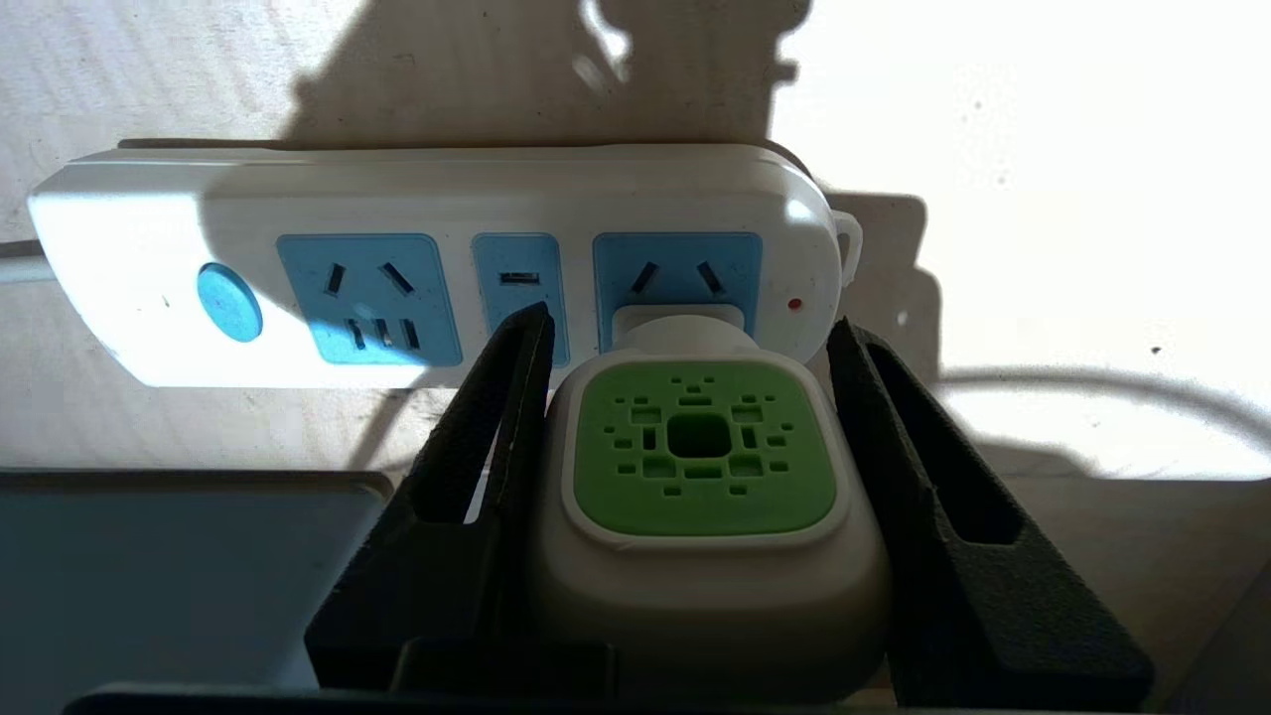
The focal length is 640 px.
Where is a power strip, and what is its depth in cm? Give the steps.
Location: (266, 269)
Endpoints: (53, 269), (855, 263)
Apparent size = sqrt((855 - 53)^2 + (269 - 263)^2) = 802 px
Actual size ≈ 20.5 cm
Depth = focal length * actual size / apparent size = 640 * 20.5 / 802 = 16.4 cm
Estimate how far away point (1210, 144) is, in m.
0.164
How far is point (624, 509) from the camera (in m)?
0.079
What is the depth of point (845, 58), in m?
0.153
